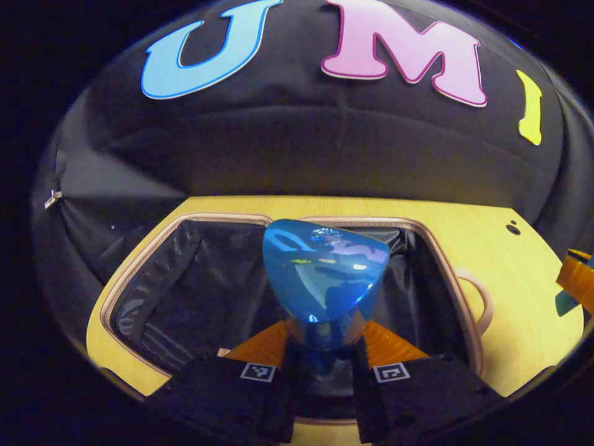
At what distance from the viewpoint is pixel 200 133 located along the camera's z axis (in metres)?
0.359

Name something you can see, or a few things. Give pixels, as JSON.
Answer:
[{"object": "open suitcase", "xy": [142, 272]}, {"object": "wooden tabletop", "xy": [525, 310]}, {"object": "blue bottle", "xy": [324, 272]}]

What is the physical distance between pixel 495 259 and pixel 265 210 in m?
0.550

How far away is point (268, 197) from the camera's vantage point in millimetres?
524

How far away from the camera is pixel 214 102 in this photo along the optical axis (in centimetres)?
29.6

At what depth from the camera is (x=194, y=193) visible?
546mm

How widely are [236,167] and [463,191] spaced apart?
0.591m

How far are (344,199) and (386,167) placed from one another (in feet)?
0.473

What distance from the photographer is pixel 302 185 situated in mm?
465

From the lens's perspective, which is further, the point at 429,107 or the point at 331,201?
the point at 331,201

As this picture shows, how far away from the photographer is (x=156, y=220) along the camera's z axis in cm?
56.0

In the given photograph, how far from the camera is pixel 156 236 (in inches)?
11.97

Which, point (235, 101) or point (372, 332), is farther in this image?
point (235, 101)

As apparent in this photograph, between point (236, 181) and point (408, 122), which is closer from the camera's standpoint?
point (408, 122)

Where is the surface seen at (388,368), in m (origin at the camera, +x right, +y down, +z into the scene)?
(0.035, 0.071, 0.056)

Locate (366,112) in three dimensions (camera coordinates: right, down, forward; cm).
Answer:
(11.8, -23.3, 29.5)

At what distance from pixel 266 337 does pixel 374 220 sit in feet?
0.806

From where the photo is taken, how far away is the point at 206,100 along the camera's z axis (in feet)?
0.951
